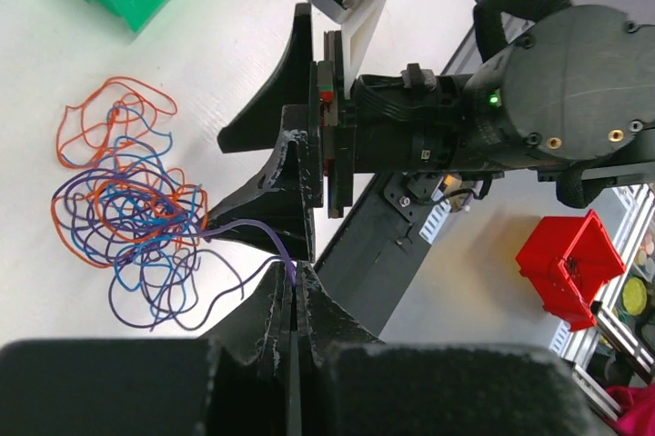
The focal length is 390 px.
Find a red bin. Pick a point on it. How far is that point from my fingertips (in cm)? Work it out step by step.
Where the fingertips would meet: at (294, 271), depth ≈ 14.9 cm
Red bin: at (558, 263), depth ≈ 56.2 cm
Ahead = object depth − fingertip depth = 56.2 − 14.9 = 41.3 cm
Right of the fingertips ≈ 38.0 cm
Down from the fingertips ≈ 4.1 cm
Distance = √(ahead² + right² + down²) = √(41.3² + 38.0² + 4.1²) = 56.3 cm
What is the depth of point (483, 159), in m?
0.212
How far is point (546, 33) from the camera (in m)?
0.145
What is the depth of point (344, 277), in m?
0.501
